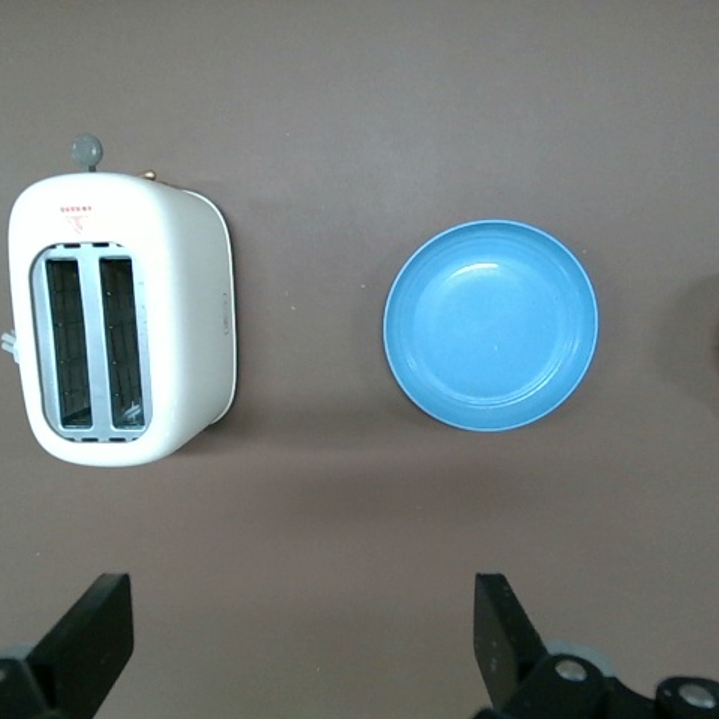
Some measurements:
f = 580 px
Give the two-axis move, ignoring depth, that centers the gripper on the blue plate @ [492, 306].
153mm to the right, 85mm up
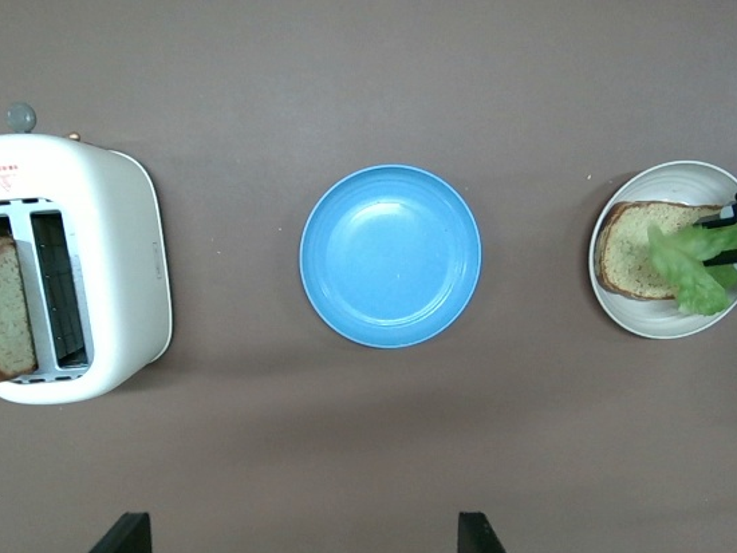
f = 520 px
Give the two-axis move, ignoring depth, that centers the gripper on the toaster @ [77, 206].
199mm to the left, 136mm up
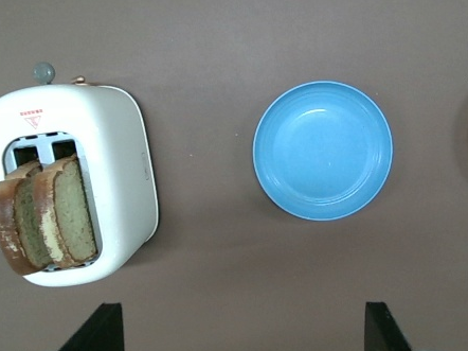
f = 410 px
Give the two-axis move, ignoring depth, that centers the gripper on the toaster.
227mm to the left, 74mm up
